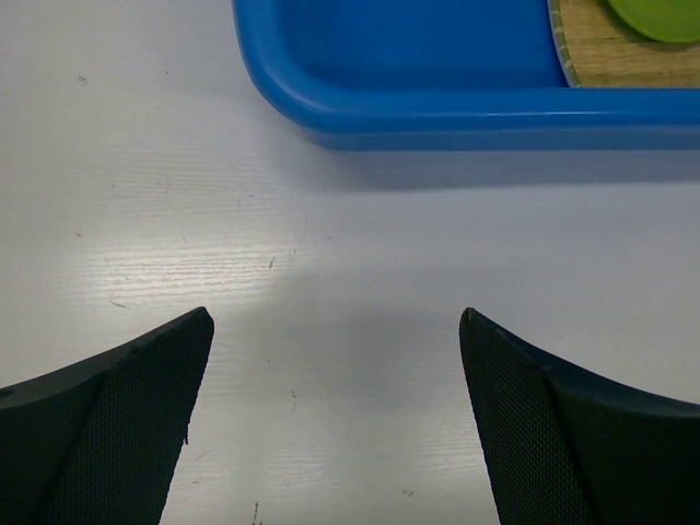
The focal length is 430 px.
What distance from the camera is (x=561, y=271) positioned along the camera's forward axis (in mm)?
368

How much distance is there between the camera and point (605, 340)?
0.371 m

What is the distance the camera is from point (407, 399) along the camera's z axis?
342 mm

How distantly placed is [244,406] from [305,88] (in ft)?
0.765

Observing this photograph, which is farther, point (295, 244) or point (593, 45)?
point (593, 45)

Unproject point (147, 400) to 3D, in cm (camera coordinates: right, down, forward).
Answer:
(-4.8, 3.2, 10.1)

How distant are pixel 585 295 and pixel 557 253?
45 mm

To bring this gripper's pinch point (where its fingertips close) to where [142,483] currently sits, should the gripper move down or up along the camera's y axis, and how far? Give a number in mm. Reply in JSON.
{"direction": "down", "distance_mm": 34}

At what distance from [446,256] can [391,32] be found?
0.190 meters

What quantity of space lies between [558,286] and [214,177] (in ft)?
0.973

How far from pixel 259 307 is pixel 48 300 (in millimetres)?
149

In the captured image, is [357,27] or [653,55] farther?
[653,55]

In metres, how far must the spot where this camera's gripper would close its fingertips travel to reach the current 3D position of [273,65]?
0.119

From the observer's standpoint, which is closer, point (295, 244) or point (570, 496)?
point (570, 496)

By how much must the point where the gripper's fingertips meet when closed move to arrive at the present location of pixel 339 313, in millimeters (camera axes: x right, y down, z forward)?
(-2, 20, 187)

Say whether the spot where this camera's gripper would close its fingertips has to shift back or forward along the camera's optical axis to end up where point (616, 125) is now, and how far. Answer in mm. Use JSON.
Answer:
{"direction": "forward", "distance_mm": 75}

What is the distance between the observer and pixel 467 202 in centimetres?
35.7

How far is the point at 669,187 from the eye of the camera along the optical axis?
38.8 cm

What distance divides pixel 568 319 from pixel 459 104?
24.2cm

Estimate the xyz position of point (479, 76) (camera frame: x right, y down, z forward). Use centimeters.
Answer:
(10.9, -16.0, 35.8)

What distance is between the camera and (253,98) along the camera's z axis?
33.3 centimetres

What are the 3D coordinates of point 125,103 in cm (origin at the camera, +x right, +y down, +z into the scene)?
(-16.8, -12.2, 31.8)

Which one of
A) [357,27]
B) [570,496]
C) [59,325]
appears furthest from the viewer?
[357,27]

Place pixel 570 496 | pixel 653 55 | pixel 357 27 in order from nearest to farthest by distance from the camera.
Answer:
pixel 570 496
pixel 357 27
pixel 653 55

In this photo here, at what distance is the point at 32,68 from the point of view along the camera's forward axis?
0.309 meters

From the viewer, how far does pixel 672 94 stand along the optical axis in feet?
0.738

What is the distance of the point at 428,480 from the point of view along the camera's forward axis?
342mm
